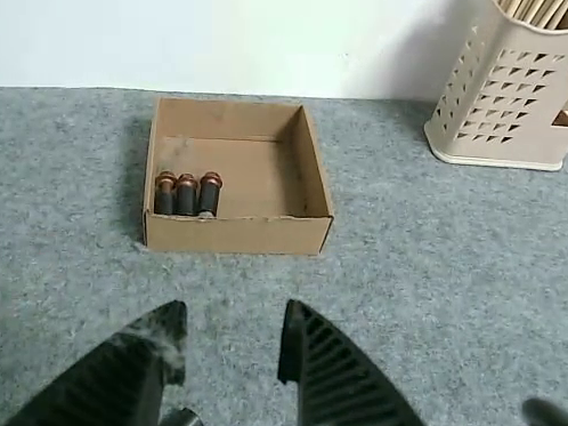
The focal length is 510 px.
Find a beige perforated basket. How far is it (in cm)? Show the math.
Location: (504, 112)
Edge pixels: (486, 164), (546, 31)
Apparent size = sqrt((546 - 486)**2 + (164 - 31)**2) = 146 px
Actual size ~ 15.2 cm
Depth = focal length * actual size / apparent size = 510 * 15.2 / 146 = 53.1 cm
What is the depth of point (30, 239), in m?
0.421
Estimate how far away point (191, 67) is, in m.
0.597
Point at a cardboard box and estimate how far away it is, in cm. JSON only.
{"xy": [282, 166], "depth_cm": 52.4}
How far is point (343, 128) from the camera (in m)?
0.581
